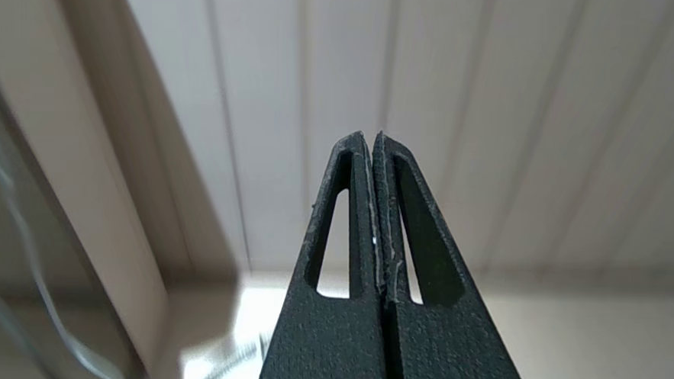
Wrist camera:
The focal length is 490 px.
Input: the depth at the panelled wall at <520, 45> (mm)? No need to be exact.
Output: 486 millimeters.
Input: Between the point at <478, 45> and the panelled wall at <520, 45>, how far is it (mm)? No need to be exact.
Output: 41 millimeters.
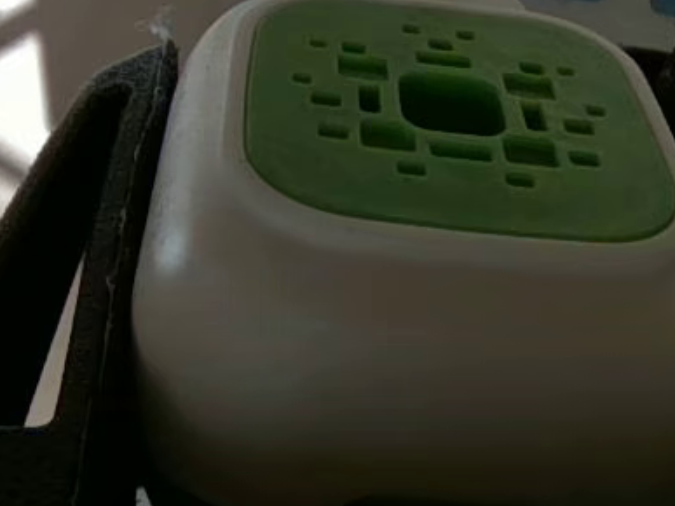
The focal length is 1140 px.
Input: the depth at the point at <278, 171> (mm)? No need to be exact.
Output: 82 millimeters.
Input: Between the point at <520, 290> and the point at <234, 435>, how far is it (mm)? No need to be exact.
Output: 22 millimeters.
